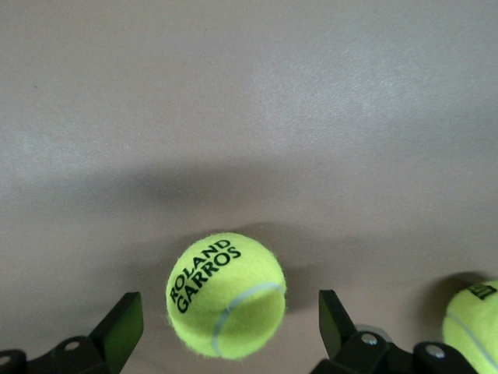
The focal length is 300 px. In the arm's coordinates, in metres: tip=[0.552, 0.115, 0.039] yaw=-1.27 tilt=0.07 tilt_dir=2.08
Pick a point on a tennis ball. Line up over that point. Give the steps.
Tennis ball: at (226, 286)
Where the gripper would land: (231, 298)
Gap right in the picture: about 0.001 m
Gap up in the picture: about 0.016 m
Picture right, in the arm's axes = (cos(yaw), sin(yaw)) = (cos(-1.27), sin(-1.27)) = (0.296, -0.955)
Picture up, in the arm's axes = (-sin(yaw), cos(yaw)) = (0.955, 0.296)
Move = gap right * picture right + gap up * picture up = 0.001 * (0.296, -0.955) + 0.016 * (0.955, 0.296) = (0.016, 0.004) m
Target = tip + move = (0.552, 0.115) + (0.016, 0.004) = (0.568, 0.119) m
Distance to move = sqrt(0.016^2 + 0.004^2) = 0.016 m
Already lined up (within 0.02 m)? 0.016 < 0.02, so yes
